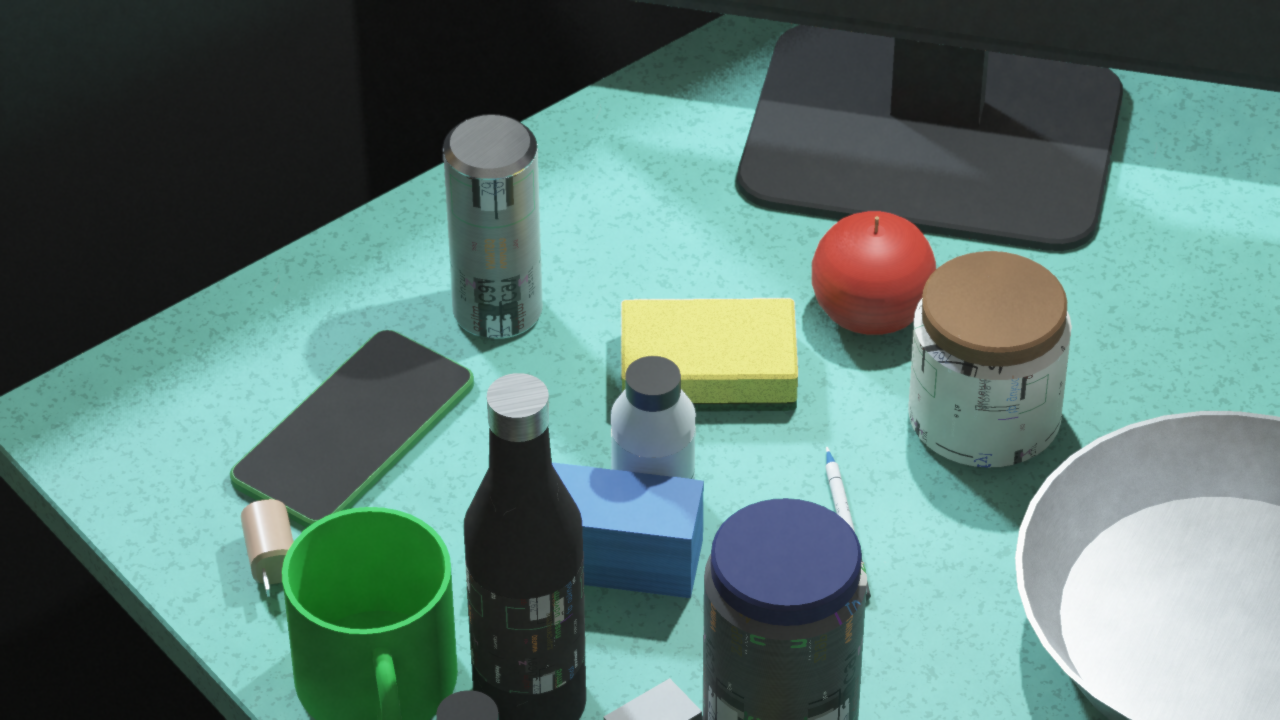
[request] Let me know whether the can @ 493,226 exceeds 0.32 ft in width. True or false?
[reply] false
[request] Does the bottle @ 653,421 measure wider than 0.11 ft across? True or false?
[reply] true
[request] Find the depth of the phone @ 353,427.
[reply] 7 ft
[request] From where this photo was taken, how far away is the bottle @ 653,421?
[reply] 6 ft
